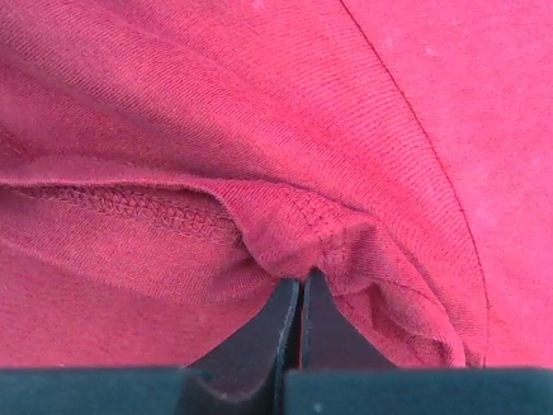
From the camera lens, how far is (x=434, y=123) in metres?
0.147

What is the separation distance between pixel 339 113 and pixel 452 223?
0.048m

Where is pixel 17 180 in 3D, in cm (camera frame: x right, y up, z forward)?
(-7.2, 0.7, 14.5)

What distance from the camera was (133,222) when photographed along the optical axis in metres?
0.148

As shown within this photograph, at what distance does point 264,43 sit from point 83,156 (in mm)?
62

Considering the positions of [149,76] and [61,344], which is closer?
[149,76]

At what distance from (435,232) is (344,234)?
0.030 m

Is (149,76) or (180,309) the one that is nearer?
(149,76)

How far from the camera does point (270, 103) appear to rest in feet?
0.468

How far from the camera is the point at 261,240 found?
140 mm

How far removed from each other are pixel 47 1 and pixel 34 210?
0.057 metres

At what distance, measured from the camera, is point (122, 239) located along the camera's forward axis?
148mm

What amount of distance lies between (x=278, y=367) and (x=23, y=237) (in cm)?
10.2

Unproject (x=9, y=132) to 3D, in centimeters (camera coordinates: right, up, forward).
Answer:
(-7.6, 2.1, 15.1)

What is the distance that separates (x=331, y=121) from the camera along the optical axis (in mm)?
146

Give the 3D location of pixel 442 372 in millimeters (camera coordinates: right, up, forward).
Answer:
(11, -11, 33)

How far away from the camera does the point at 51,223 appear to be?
0.150 meters

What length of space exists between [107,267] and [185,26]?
72 millimetres

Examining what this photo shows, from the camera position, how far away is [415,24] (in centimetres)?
14.4

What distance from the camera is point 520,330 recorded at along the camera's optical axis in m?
0.153
